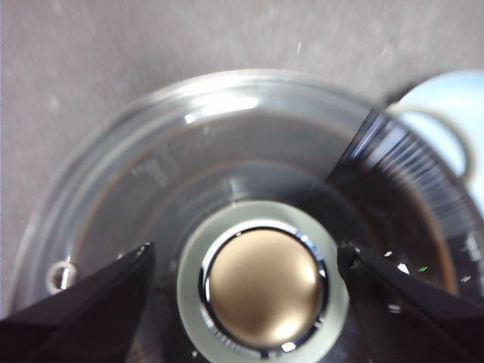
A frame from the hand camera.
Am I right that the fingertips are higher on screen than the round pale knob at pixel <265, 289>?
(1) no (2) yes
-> (2) yes
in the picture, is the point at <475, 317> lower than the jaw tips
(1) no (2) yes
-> (2) yes
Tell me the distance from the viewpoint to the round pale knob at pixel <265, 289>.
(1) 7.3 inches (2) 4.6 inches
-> (2) 4.6 inches
